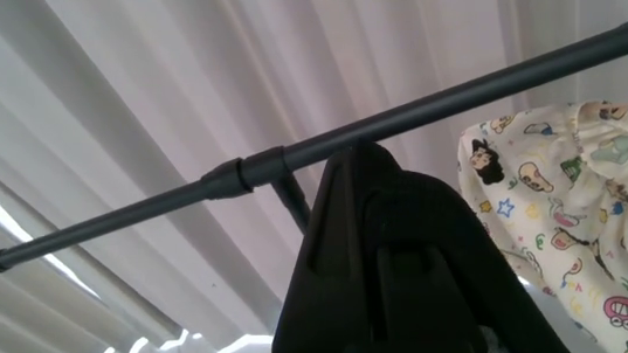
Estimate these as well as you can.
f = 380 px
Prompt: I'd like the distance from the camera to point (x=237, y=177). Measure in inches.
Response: Estimated at 15.0 inches.

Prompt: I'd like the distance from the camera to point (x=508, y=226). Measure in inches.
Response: Estimated at 22.6 inches.

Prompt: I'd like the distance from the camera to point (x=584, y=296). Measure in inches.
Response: Estimated at 21.8 inches.

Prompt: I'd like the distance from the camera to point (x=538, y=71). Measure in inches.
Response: Estimated at 13.0 inches.

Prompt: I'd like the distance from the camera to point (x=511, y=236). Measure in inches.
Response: Estimated at 22.9 inches.

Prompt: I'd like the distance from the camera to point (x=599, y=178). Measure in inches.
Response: Estimated at 16.5 inches.

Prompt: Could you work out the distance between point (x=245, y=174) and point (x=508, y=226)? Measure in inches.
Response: About 16.4 inches, straight-line.

